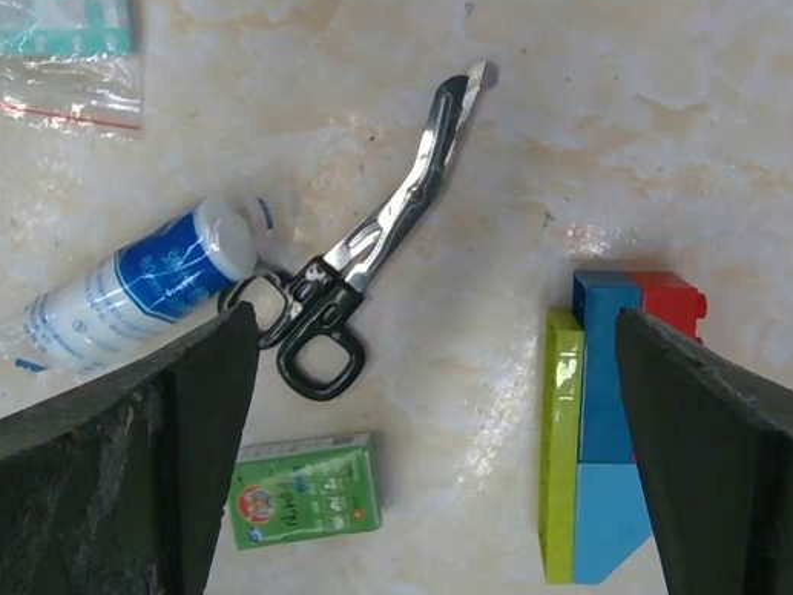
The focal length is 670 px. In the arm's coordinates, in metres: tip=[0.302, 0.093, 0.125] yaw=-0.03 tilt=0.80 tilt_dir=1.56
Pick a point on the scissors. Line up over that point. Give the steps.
Scissors: pixel (368, 249)
Where the gripper would land: (446, 263)
Gap right in the picture ≈ -0.030 m
Gap up in the picture ≈ 0.006 m
Picture right, in the arm's axes = (cos(yaw), sin(yaw)) = (cos(-0.03), sin(-0.03)) = (1.000, -0.030)
Picture up, in the arm's axes = (-sin(yaw), cos(yaw)) = (0.030, 1.000)
Move = gap right · picture right + gap up · picture up = -0.030 · (1.000, -0.030) + 0.006 · (0.030, 1.000) = (-0.030, 0.007) m
Goal = tip + move = (0.302, 0.093) + (-0.030, 0.007) = (0.272, 0.100) m
Length of the move = √((-0.030)² + 0.007²) = 0.031 m
Lined up before moving (within 0.02 m)? 0.031 ≥ 0.02, so no
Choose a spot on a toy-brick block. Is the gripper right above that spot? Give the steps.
Toy-brick block: pixel (600, 419)
Where the gripper would land: (446, 263)
Gap right in the picture ≈ 0.056 m
Gap up in the picture ≈ -0.051 m
Picture right, in the arm's axes = (cos(yaw), sin(yaw)) = (cos(-0.03), sin(-0.03)) = (1.000, -0.030)
Picture up, in the arm's axes = (-sin(yaw), cos(yaw)) = (0.030, 1.000)
Move = gap right · picture right + gap up · picture up = 0.056 · (1.000, -0.030) + (-0.051) · (0.030, 1.000) = (0.054, -0.053) m
Goal = tip + move = (0.302, 0.093) + (0.054, -0.053) = (0.356, 0.040) m
Length of the move = √(0.054² + (-0.053)²) = 0.076 m
Lined up (within 0.02 m)? 0.076 ≥ 0.02, so no
